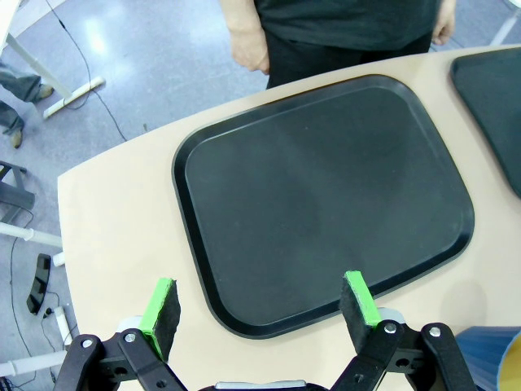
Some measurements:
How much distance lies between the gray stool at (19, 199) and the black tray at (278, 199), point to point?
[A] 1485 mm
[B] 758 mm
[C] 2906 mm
[A]

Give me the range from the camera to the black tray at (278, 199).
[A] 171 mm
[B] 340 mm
[B]

